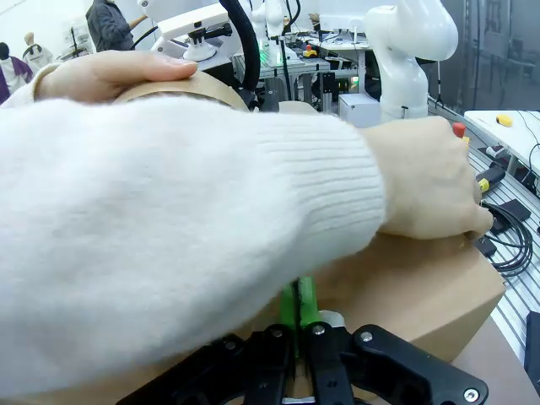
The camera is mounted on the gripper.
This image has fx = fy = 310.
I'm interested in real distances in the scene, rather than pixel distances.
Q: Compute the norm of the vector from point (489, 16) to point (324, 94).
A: 2099 mm
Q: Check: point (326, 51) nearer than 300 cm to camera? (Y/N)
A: Y
